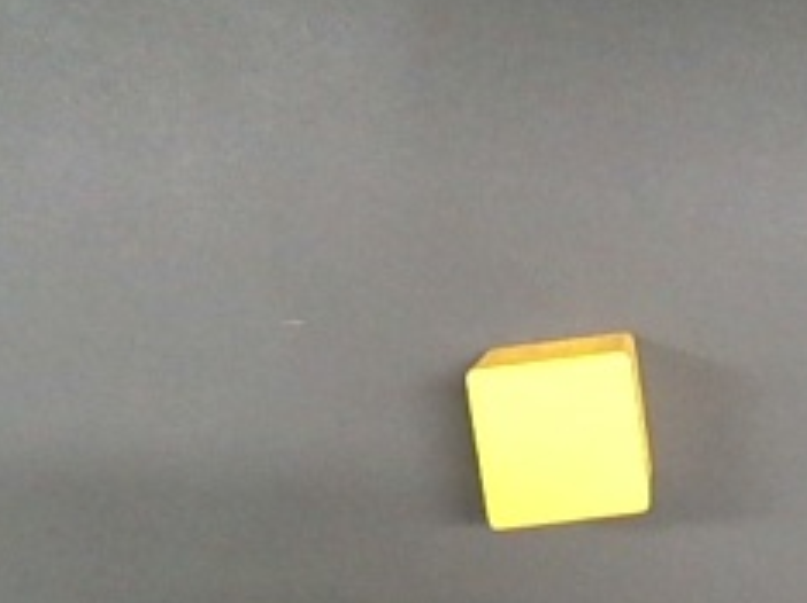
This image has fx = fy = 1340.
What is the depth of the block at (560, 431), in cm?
39.9
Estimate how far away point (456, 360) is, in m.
0.450
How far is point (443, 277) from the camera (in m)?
0.446
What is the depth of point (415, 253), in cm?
44.5
